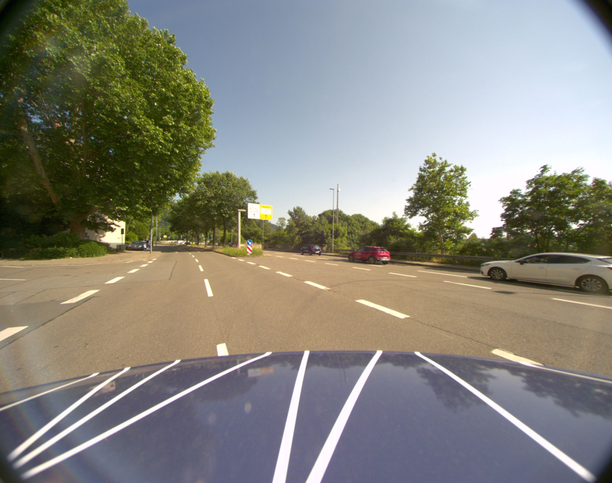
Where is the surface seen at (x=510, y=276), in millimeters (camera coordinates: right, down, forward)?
(9381, 1489, 9897)

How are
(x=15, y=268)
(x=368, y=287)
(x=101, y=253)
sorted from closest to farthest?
(x=368, y=287)
(x=15, y=268)
(x=101, y=253)

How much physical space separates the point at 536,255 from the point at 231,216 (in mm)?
34884

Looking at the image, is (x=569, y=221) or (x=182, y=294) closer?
(x=182, y=294)

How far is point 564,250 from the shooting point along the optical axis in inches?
555

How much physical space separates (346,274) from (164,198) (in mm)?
23047

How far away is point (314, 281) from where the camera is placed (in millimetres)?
8970

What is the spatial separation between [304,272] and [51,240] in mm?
22247

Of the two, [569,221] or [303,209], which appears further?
[303,209]

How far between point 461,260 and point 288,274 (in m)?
15.3

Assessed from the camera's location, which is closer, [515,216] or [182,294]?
[182,294]

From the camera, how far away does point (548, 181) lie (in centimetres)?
1415

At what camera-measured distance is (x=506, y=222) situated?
1585cm

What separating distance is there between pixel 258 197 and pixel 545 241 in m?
31.8

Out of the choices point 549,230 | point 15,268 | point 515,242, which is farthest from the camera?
point 515,242

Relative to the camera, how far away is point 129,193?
725 inches

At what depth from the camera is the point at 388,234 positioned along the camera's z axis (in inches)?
1010

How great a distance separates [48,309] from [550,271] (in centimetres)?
1644

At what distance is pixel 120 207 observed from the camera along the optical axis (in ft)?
57.4

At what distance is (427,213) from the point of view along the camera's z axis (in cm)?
2271

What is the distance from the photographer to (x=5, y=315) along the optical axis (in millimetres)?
4817

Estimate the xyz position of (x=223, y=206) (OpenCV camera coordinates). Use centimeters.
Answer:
(-1244, -555, 3194)

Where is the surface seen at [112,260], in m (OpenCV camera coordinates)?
(-15.44, 1.36, 17.06)
